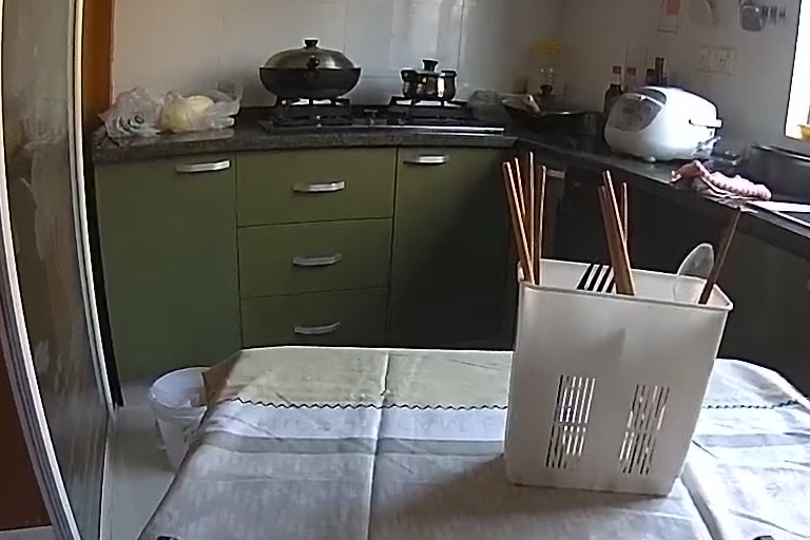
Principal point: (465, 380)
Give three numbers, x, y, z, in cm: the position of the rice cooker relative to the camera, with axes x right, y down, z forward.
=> (51.9, -66.0, 163.8)
